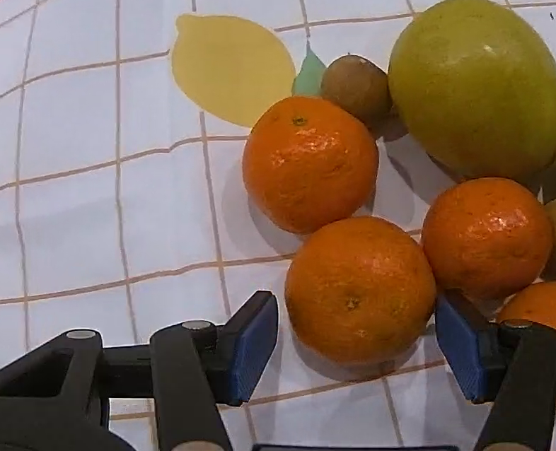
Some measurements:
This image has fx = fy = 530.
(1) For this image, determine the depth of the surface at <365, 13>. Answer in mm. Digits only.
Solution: 217
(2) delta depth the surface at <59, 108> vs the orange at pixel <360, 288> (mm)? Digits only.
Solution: 67
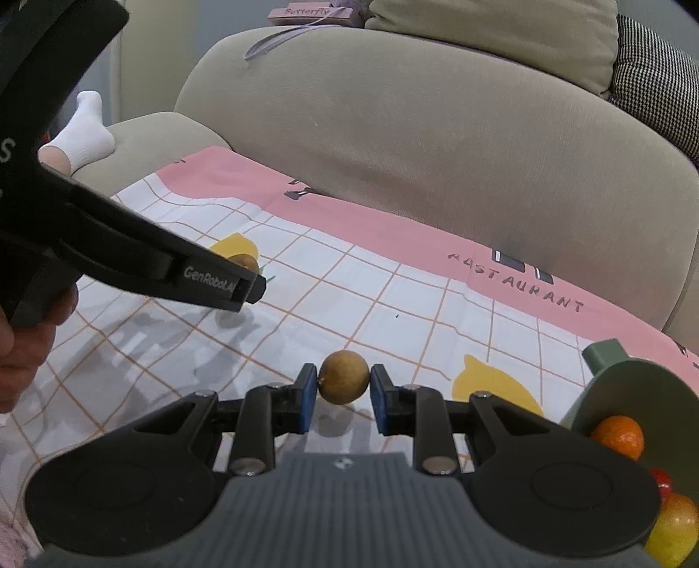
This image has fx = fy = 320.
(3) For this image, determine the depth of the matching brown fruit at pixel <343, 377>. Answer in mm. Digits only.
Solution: 132
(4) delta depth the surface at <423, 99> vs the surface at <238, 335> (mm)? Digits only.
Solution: 159
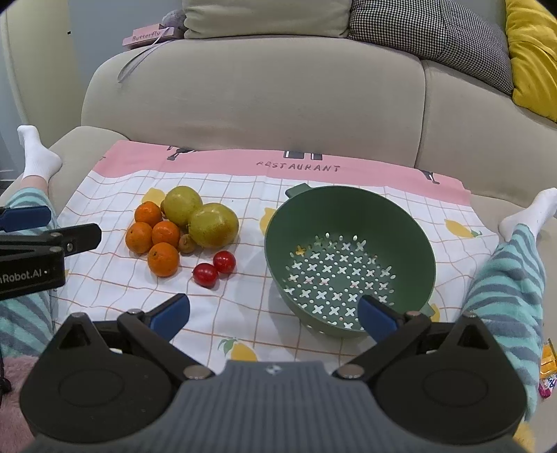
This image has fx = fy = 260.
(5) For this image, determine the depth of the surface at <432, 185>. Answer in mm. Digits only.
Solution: 463
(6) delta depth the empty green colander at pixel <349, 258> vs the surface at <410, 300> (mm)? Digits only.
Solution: 90
